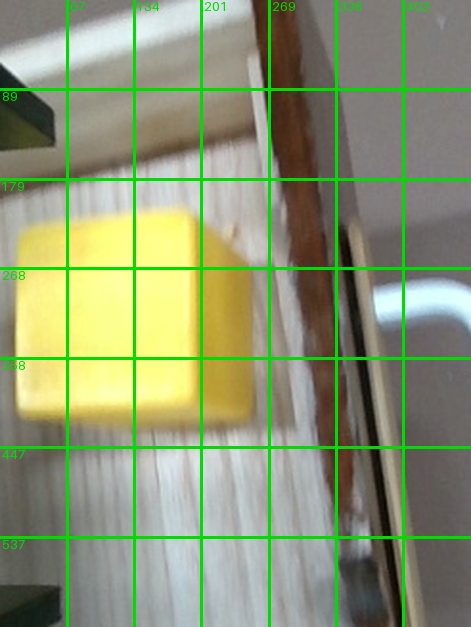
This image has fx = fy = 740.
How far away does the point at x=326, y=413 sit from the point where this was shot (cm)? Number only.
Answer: 14.4
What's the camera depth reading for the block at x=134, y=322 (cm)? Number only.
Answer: 18.3
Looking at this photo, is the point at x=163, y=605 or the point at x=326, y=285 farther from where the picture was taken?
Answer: point at x=163, y=605
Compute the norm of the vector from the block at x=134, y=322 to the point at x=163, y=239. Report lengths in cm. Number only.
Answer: 2.1
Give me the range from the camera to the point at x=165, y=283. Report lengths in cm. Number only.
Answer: 18.3
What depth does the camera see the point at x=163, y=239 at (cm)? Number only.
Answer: 18.6
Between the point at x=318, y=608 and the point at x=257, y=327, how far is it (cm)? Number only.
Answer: 8.4
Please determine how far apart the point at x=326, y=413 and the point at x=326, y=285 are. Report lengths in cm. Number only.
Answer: 2.6
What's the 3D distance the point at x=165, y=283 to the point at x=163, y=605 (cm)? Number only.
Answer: 10.1
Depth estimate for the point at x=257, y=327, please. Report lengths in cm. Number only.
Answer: 22.4
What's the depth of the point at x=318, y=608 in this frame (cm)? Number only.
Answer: 20.1
